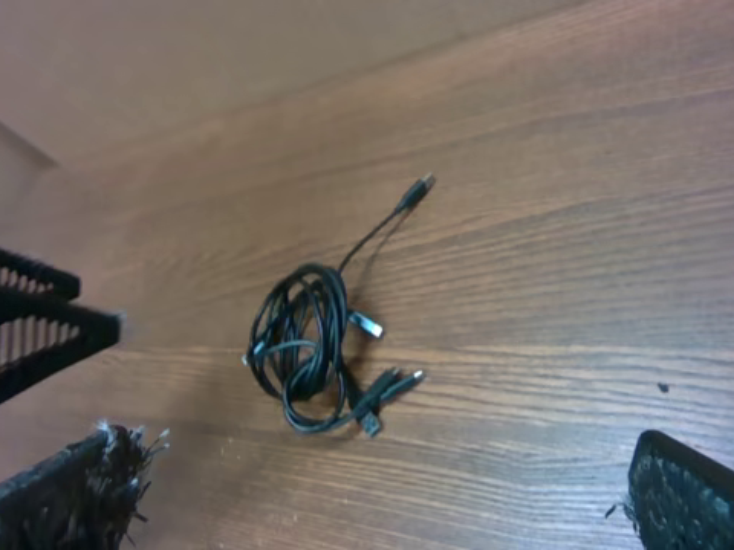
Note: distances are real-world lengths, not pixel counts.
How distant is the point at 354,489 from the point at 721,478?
31.9 centimetres

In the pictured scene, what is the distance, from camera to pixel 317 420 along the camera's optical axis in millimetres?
389

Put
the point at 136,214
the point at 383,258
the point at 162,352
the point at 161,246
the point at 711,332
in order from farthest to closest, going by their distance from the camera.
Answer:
the point at 136,214 → the point at 161,246 → the point at 162,352 → the point at 383,258 → the point at 711,332

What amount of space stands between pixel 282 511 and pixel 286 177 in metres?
0.361

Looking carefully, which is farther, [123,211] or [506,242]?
[123,211]

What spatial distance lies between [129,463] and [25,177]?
1.115 m

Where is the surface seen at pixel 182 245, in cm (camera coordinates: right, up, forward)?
(-22.5, 3.7, 62.0)

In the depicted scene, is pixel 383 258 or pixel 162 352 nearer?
pixel 383 258

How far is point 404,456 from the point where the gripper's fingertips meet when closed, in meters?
0.273

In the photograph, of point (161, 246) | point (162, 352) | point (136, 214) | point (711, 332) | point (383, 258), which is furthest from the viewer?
point (136, 214)

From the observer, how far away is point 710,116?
0.364 m

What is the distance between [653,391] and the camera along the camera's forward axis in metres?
0.293

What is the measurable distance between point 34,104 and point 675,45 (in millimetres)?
922

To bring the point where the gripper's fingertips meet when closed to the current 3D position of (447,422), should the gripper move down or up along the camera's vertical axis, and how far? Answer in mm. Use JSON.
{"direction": "down", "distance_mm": 70}

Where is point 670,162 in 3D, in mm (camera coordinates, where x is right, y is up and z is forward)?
(230, 85, 361)

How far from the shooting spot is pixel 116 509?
0.090 m

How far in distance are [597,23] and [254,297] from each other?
0.435 meters

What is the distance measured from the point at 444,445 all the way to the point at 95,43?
70.2 centimetres

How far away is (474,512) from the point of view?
12.20 inches

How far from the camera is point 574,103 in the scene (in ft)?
1.425

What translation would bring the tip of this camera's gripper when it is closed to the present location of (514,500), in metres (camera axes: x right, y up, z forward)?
(0.087, -0.105, 0.207)

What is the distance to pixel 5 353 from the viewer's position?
239 millimetres

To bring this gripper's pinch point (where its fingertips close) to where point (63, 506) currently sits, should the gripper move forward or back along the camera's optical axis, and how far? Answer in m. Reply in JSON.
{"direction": "back", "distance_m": 0.018}

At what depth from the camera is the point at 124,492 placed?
9.3cm

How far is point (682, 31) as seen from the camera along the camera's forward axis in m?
0.417

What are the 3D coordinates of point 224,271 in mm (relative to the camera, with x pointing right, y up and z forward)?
(-157, 4, 555)

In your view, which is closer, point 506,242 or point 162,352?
point 506,242
